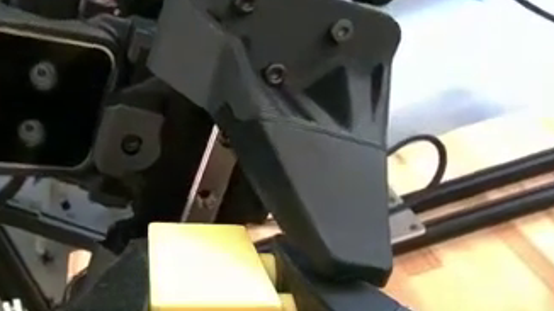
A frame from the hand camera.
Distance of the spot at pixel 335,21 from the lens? 135 mm
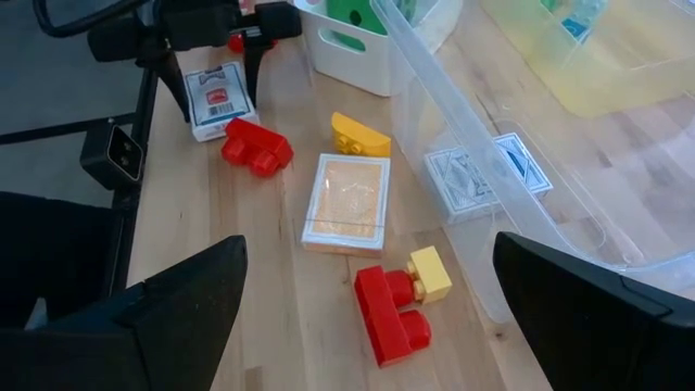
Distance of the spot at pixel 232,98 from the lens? 386 mm
